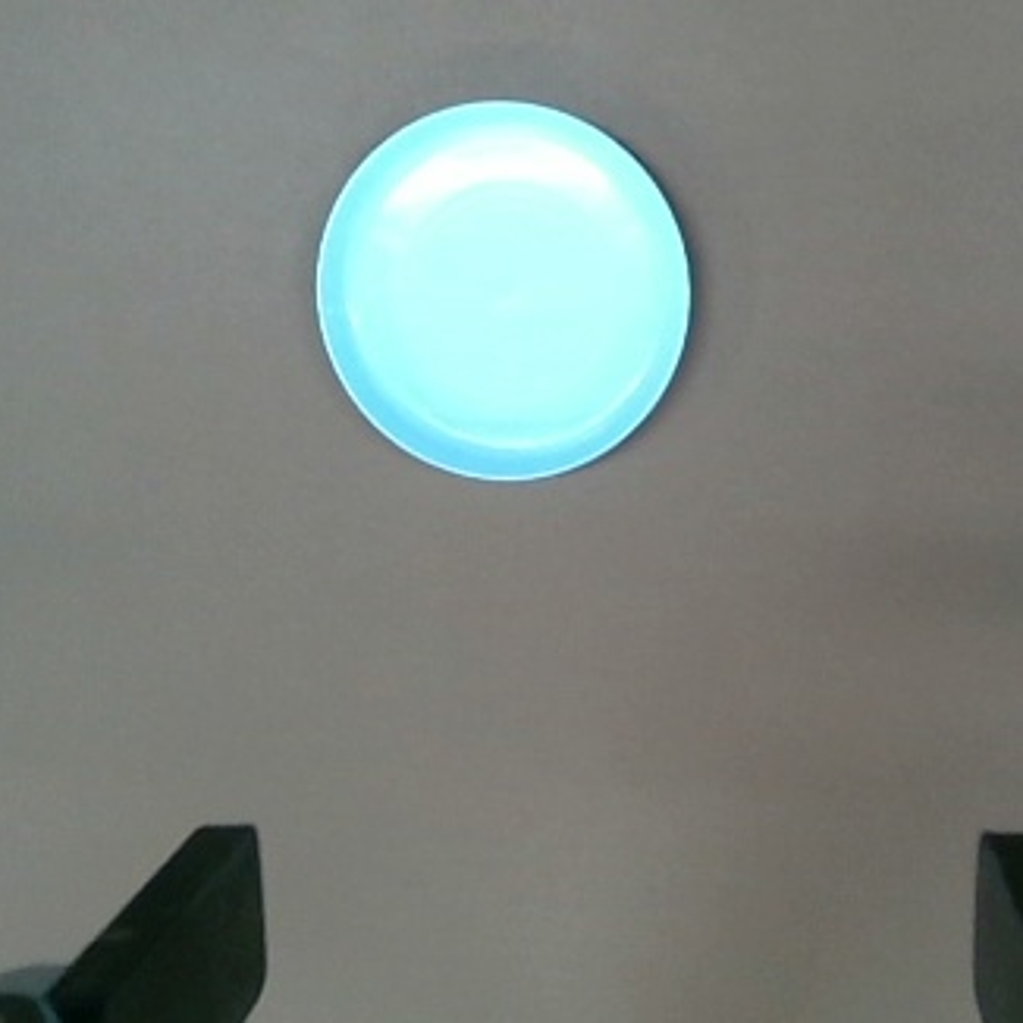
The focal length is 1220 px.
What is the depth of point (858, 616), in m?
0.634
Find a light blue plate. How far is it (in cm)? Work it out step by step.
Location: (500, 277)
Opposite edges: (503, 101), (503, 478)
Span in the image = 478 - 101 = 377 px
Real span ~ 18.4 cm
Distance = focal length * real span / span in the image = 1220 * 18.4 / 377 = 59.5 cm
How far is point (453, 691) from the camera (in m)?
0.652
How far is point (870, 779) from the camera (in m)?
0.649
